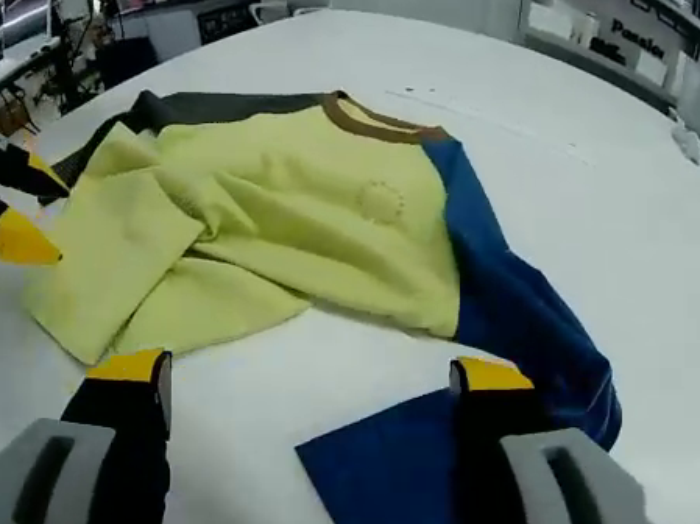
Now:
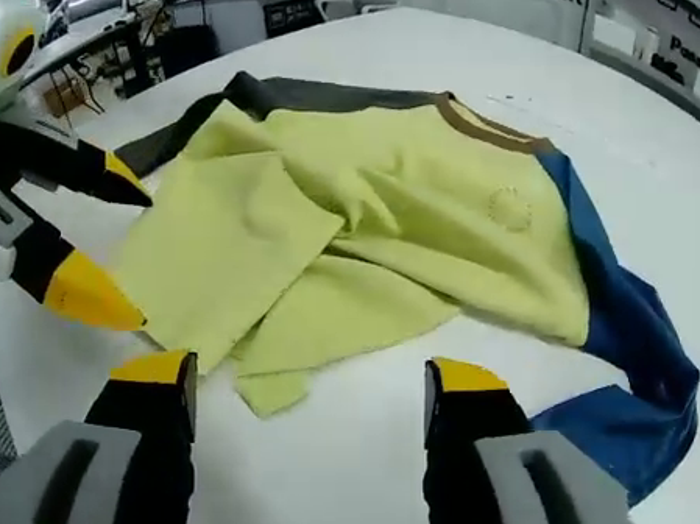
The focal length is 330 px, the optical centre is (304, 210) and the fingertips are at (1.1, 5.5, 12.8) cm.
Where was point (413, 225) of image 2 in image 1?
[272, 225]
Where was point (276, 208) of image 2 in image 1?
[149, 217]
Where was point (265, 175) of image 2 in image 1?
[143, 188]
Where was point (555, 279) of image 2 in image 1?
[423, 270]
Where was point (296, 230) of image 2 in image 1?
[162, 236]
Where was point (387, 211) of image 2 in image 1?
[244, 214]
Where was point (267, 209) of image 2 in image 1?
[142, 219]
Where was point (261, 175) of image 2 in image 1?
[139, 189]
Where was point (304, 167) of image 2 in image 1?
[173, 179]
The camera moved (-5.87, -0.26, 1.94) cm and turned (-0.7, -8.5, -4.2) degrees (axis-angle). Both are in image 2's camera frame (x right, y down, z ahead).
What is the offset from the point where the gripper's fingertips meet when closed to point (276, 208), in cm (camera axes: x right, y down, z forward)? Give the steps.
In image 1: (149, 217)
Lens distortion: too large to triangulate
Depth by eye ≈ 21.6 cm
Right of the camera = (x - centre x) × depth / focal length = (276 - 304) × 21.6 / 330 = -1.8 cm
Down from the camera = (y - centre y) × depth / focal length = (208 - 210) × 21.6 / 330 = -0.1 cm
From the fingertips = (right, down, depth) - fingertips = (-1.8, -0.1, 21.6) - (1.1, 5.5, 12.8) = (-2.9, -5.6, 8.8) cm
Between the fingers? no
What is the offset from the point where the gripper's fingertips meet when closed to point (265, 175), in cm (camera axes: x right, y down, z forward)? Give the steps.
In image 1: (143, 188)
Lens distortion: too large to triangulate
Depth by eye ≈ 22.3 cm
Right of the camera = (x - centre x) × depth / focal length = (265 - 304) × 22.3 / 330 = -2.6 cm
Down from the camera = (y - centre y) × depth / focal length = (175 - 210) × 22.3 / 330 = -2.4 cm
From the fingertips = (right, down, depth) - fingertips = (-2.6, -2.4, 22.3) - (1.1, 5.5, 12.8) = (-3.7, -7.9, 9.5) cm
Between the fingers? no
